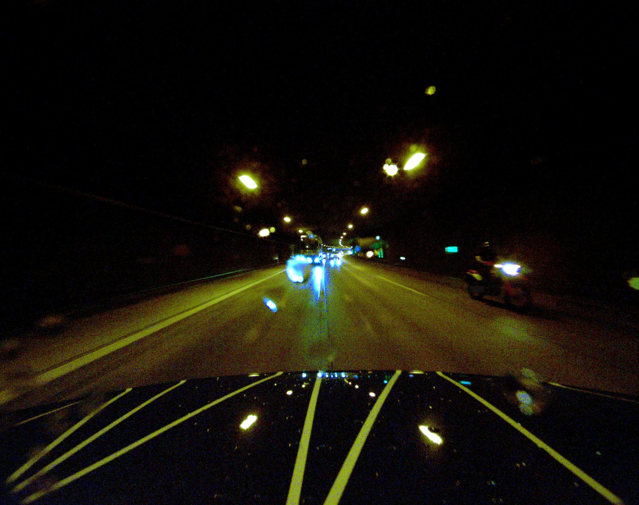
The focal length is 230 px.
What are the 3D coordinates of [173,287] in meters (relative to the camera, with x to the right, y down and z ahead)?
(-7.26, 1.76, 11.46)

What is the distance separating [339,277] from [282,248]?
2666cm

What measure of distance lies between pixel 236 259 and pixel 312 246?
1361 cm

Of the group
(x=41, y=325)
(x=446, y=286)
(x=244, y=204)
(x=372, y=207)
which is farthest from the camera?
(x=372, y=207)

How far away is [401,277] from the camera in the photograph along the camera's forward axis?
15090mm

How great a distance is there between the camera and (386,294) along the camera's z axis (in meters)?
9.13

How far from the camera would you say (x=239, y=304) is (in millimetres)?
7860

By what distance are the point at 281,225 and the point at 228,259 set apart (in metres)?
8.59

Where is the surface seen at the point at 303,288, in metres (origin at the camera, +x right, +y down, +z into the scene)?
(-0.75, 1.72, 10.87)

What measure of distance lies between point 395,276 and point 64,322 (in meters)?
15.1

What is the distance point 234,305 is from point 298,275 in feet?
32.9

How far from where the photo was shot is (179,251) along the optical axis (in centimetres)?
1225

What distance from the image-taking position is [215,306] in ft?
24.9

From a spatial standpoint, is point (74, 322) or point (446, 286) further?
point (446, 286)

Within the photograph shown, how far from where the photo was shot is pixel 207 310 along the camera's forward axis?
7.19 meters

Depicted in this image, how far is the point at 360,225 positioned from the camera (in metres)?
29.6

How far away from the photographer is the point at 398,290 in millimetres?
9948

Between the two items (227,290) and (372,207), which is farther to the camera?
(372,207)

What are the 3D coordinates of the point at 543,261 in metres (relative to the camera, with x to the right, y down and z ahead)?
(8.65, 0.33, 8.79)

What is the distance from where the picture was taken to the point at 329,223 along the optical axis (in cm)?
2622

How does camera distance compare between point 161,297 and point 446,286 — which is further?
point 161,297

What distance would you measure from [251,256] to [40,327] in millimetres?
18677

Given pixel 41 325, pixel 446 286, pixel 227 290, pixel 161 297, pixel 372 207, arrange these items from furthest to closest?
pixel 372 207
pixel 227 290
pixel 161 297
pixel 446 286
pixel 41 325
